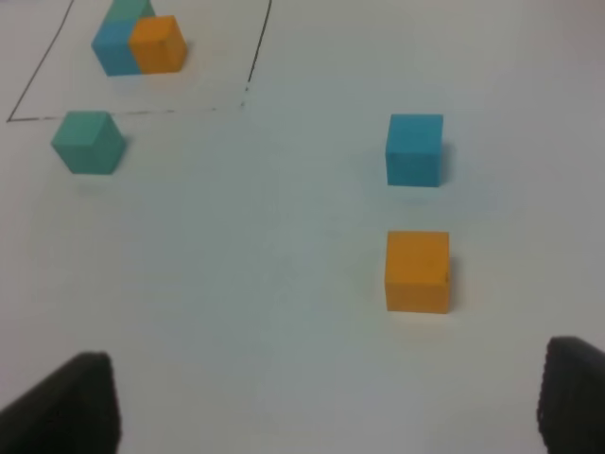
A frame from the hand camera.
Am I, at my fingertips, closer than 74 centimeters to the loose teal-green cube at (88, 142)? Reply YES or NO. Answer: YES.
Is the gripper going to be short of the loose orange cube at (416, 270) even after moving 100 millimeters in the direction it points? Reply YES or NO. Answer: YES.
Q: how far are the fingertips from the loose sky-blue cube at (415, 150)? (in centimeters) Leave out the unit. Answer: 31.0
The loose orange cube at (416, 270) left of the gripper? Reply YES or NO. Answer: NO.
